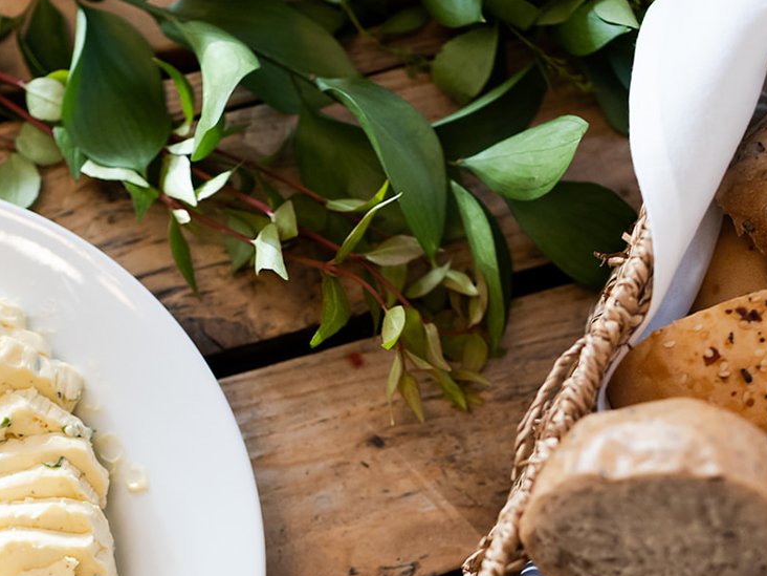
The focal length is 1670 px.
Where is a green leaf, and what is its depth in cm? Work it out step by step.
Position in the image: (402, 154)
Edge pixels: (359, 77), (443, 233)
Span in the image = sqrt((443 - 359)**2 + (233 - 77)**2) = 177 px
Actual span ~ 6.4 cm
Distance from the camera = focal length * actual span / span in the image = 1670 * 6.4 / 177 = 60.4 cm
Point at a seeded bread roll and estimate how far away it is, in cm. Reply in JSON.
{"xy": [663, 511], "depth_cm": 46.5}
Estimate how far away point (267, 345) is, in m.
0.661
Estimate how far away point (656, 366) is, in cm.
54.1
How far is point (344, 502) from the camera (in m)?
0.637
